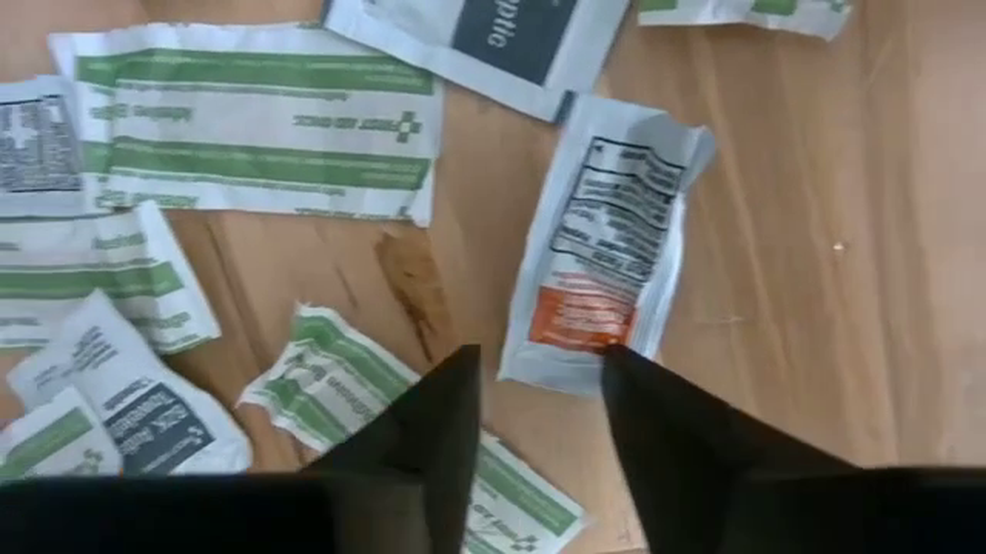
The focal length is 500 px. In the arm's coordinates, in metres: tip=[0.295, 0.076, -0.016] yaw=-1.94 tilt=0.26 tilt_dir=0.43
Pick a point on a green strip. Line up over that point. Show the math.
Green strip: at (375, 74)
Where the gripper would land: (550, 360)
Gap right in the picture ≈ -0.034 m
Gap up in the picture ≈ 0.059 m
Picture right, in the arm's axes = (cos(yaw), sin(yaw)) = (cos(-1.94), sin(-1.94)) = (-0.361, -0.933)
Picture up, in the arm's axes = (-sin(yaw), cos(yaw)) = (0.933, -0.361)
Move = gap right × picture right + gap up × picture up = -0.034 × (-0.361, -0.933) + 0.059 × (0.933, -0.361) = (0.067, 0.010) m
New position = tip + move = (0.295, 0.076) + (0.067, 0.010) = (0.362, 0.086) m
Distance to move = √(0.067² + 0.010²) = 0.068 m
Already lined up (within 0.02 m)? 0.068 ≥ 0.02, so no
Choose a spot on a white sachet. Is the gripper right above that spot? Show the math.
White sachet: at (176, 433)
Where the gripper would land: (550, 360)
Gap right in the picture ≈ -0.088 m
Gap up in the picture ≈ -0.021 m
Picture right, in the arm's axes = (cos(yaw), sin(yaw)) = (cos(-1.94), sin(-1.94)) = (-0.361, -0.933)
Picture up, in the arm's axes = (-sin(yaw), cos(yaw)) = (0.933, -0.361)
Move = gap right × picture right + gap up × picture up = -0.088 × (-0.361, -0.933) + (-0.021) × (0.933, -0.361) = (0.012, 0.090) m
New position = tip + move = (0.295, 0.076) + (0.012, 0.090) = (0.307, 0.166) m
Distance to move = √(0.012² + 0.090²) = 0.091 m
Lined up (within 0.02 m)? 0.091 ≥ 0.02, so no
